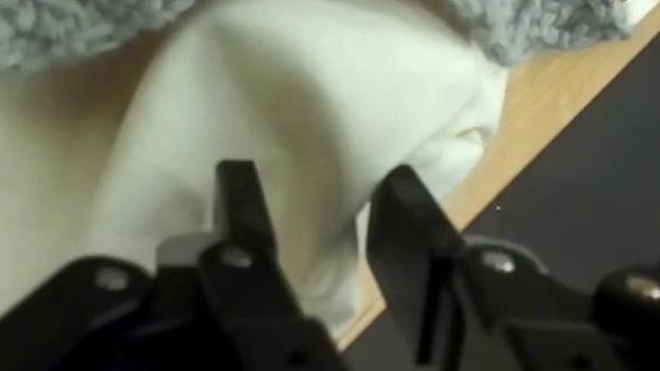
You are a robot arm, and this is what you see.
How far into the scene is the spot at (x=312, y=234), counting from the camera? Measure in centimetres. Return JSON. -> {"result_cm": 18}
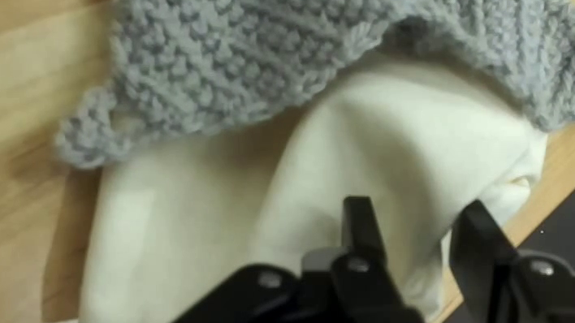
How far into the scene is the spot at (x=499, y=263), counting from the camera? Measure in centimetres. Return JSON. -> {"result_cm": 14}
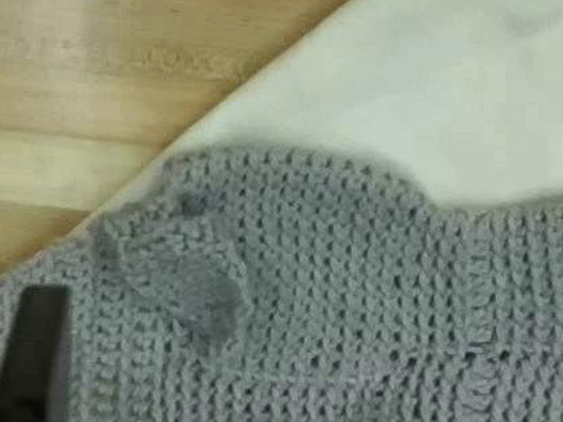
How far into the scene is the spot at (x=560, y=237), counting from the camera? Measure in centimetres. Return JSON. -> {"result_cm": 36}
